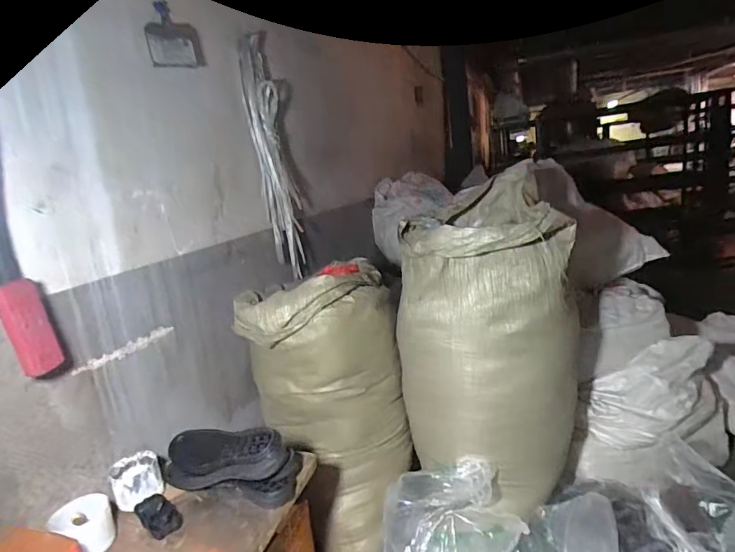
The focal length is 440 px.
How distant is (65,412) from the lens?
808 mm

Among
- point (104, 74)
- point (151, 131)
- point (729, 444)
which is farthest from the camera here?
point (729, 444)

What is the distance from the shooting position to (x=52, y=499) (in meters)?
0.793

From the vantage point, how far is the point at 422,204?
2.627 m

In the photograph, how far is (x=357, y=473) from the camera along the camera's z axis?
4.206 ft

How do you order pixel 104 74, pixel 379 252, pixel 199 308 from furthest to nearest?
pixel 379 252, pixel 199 308, pixel 104 74

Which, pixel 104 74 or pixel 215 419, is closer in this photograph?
pixel 104 74

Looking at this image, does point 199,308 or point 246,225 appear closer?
point 199,308

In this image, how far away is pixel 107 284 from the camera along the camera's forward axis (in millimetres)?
874

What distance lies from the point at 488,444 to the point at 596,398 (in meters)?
0.503

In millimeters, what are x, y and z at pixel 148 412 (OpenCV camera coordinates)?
(-492, 307, 997)

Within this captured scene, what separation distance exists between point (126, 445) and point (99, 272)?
37.5 cm

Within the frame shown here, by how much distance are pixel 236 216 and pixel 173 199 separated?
0.257 metres

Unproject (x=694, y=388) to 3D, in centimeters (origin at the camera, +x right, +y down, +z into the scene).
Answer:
(104.1, 35.7, 141.5)

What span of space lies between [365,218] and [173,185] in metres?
1.388

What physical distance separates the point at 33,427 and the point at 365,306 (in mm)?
688

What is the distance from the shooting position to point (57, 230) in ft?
2.504

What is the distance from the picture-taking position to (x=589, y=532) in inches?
42.56

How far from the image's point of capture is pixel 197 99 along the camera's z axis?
1122mm

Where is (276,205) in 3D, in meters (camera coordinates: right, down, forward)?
(-0.286, -0.222, 1.403)

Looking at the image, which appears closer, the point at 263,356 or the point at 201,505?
the point at 201,505

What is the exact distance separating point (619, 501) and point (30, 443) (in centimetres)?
146.4

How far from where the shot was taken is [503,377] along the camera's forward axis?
1122mm
